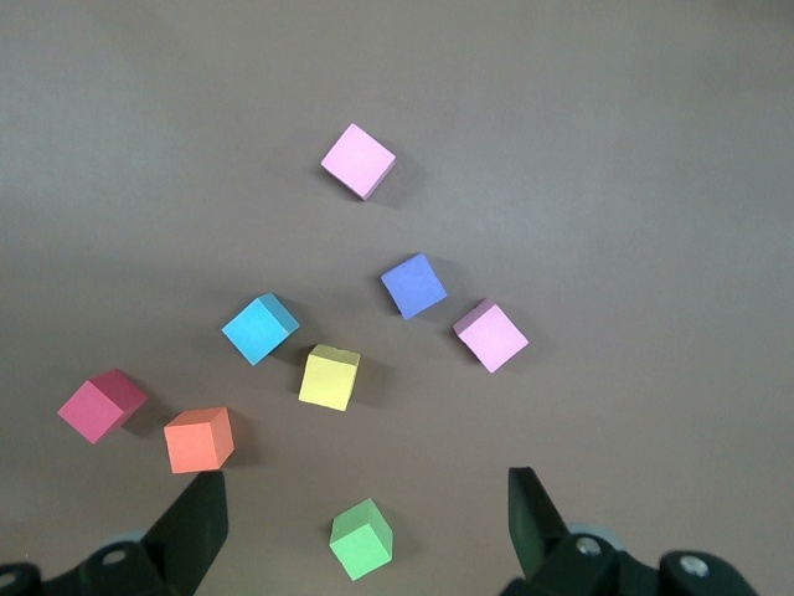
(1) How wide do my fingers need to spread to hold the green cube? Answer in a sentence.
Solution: In reality, the green cube is 81mm wide.
